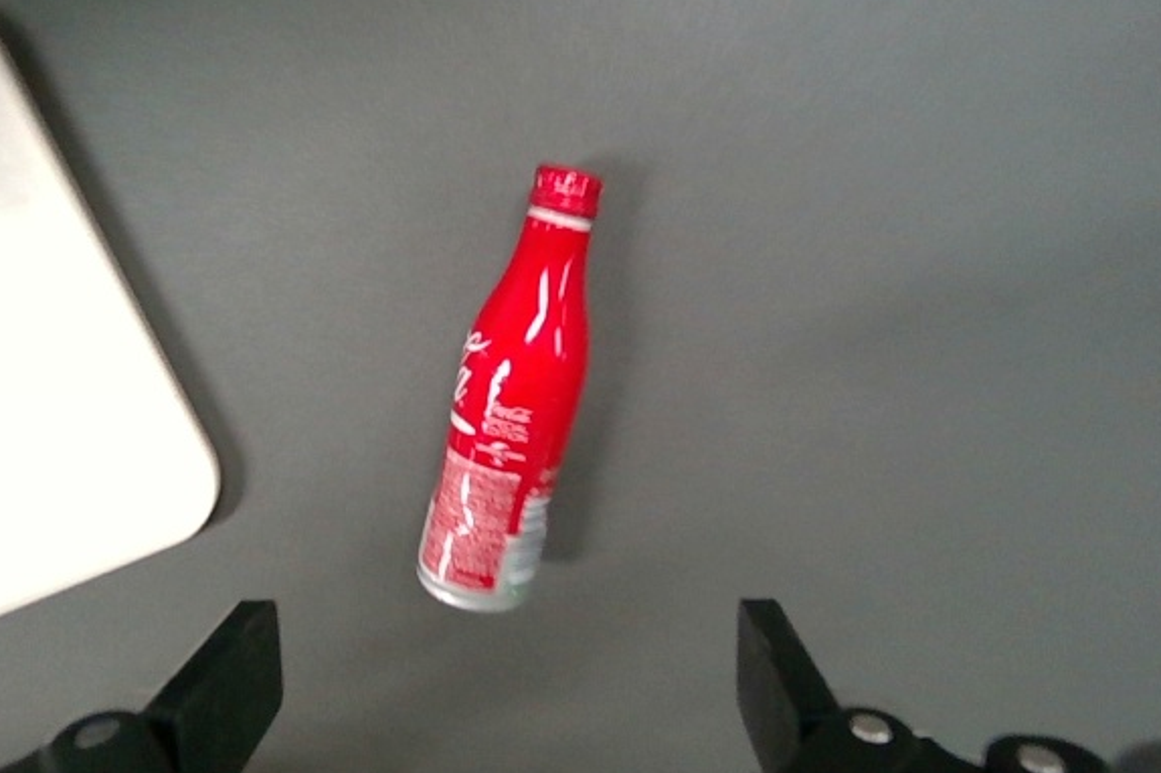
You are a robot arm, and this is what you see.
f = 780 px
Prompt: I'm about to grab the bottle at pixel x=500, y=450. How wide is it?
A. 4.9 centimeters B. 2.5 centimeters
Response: A

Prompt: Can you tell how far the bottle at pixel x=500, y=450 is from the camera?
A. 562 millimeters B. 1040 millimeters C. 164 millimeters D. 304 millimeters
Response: D

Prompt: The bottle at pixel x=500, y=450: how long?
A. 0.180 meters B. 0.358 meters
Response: A

